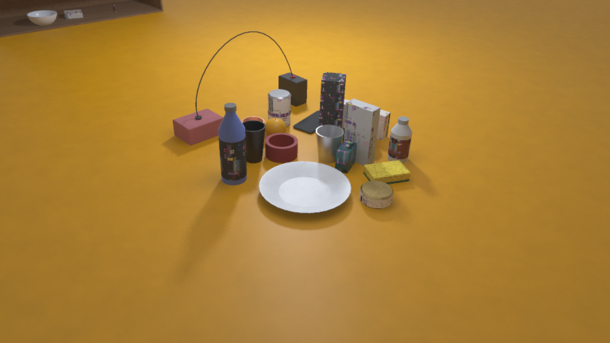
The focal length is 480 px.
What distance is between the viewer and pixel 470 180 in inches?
53.42

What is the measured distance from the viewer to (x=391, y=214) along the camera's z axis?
1211 mm

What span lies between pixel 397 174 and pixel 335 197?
0.20m

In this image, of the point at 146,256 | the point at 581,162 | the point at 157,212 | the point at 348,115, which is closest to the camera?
the point at 146,256

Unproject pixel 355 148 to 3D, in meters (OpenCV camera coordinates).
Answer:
(0.142, -0.065, 1.377)

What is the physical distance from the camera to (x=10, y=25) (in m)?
2.41

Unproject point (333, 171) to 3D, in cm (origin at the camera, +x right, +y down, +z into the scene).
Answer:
(8.0, -0.1, 133.4)

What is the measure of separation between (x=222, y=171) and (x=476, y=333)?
2.376 feet

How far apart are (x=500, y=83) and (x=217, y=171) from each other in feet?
4.19

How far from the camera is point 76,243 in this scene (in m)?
1.08

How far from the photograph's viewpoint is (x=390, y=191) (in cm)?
123.3

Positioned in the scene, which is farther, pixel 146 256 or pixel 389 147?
pixel 389 147

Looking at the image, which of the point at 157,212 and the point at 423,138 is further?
the point at 423,138

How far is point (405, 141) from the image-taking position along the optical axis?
1381 millimetres

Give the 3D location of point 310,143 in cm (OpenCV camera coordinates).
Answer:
(1.6, -8.5, 150.3)

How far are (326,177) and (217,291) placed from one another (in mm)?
478

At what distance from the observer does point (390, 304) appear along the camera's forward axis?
3.148 ft

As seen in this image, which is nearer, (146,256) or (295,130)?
(146,256)

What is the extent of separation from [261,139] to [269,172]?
10.5cm

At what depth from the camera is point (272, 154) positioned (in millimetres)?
1393

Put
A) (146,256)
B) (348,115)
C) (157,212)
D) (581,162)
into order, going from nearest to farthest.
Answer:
(146,256) → (157,212) → (348,115) → (581,162)

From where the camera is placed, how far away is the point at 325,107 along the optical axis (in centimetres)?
144.5

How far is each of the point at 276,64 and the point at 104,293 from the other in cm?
135.4
